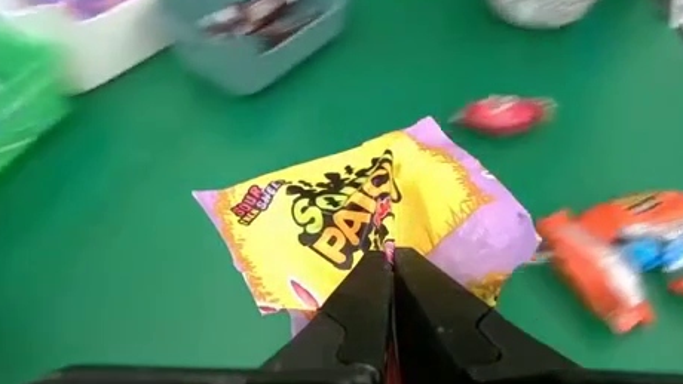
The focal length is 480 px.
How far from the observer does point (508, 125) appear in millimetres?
336

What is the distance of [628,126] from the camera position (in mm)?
359

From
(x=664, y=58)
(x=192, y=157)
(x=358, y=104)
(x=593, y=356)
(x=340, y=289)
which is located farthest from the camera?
(x=664, y=58)

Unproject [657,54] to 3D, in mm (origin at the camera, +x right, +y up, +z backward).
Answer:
(269, 118, -415)

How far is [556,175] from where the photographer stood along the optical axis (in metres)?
0.329

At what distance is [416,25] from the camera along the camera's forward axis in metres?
0.441

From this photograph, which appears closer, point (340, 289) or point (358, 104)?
point (340, 289)

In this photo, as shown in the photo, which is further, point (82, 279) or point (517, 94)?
point (517, 94)

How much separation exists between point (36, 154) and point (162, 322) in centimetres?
17.8

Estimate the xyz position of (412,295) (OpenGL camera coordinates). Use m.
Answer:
(0.012, -0.017, -0.081)

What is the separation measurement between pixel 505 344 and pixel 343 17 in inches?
15.54

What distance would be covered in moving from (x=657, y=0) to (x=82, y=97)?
1.751 ft

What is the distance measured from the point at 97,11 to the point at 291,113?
0.606 feet

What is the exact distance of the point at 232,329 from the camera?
0.261 meters

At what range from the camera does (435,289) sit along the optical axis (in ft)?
0.270

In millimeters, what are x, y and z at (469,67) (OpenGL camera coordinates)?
(107, 104, -403)

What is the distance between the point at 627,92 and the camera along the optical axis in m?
0.383

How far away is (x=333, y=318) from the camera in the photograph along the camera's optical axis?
71 mm

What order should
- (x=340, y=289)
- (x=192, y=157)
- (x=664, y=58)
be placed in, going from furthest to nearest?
(x=664, y=58) → (x=192, y=157) → (x=340, y=289)

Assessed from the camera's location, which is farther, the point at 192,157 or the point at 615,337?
the point at 192,157

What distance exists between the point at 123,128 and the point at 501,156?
28.0 centimetres

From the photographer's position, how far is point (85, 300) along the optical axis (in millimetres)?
271

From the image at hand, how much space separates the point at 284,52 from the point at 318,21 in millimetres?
42
